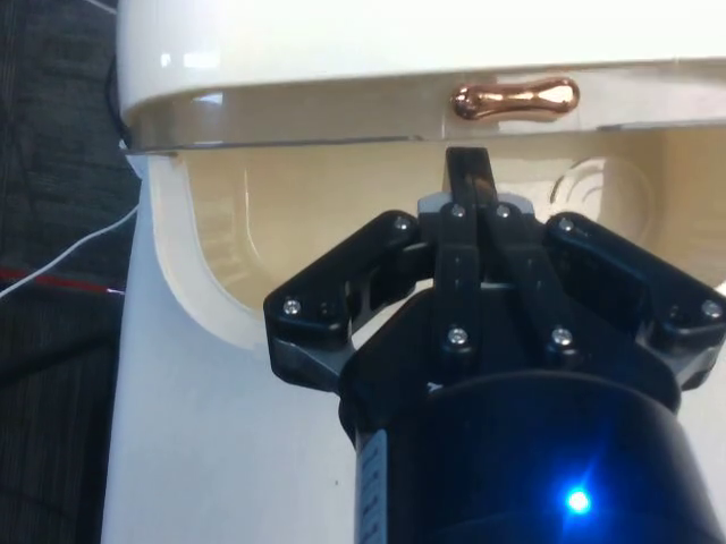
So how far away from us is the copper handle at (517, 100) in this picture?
The depth is 25.1 centimetres.
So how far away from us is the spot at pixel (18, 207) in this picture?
The depth is 139.0 centimetres.
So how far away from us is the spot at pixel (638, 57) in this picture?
The depth is 24.4 centimetres.
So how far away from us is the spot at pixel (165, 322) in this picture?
The depth is 54.7 centimetres.
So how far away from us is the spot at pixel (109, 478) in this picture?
The depth is 56.1 centimetres.
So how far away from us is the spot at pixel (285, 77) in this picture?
The depth is 24.8 centimetres.
